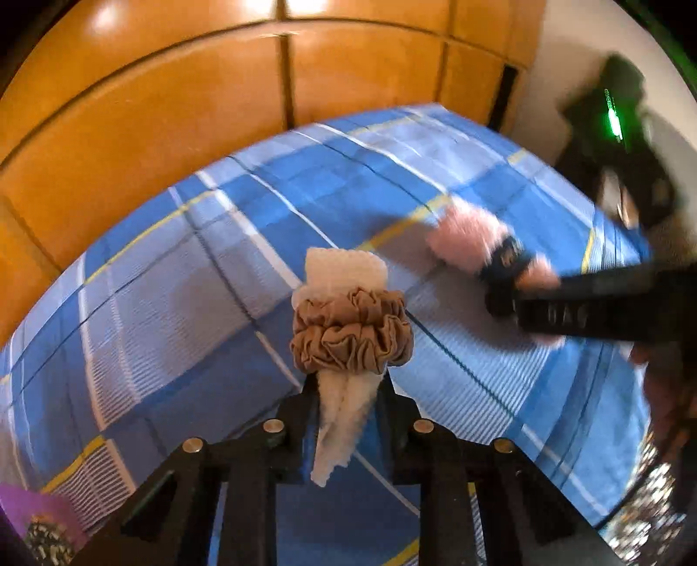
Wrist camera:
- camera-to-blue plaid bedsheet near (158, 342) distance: 14.5 centimetres
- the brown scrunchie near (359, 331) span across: 3.4 centimetres
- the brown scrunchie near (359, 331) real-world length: 5.0 centimetres
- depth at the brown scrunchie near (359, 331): 10.3 centimetres
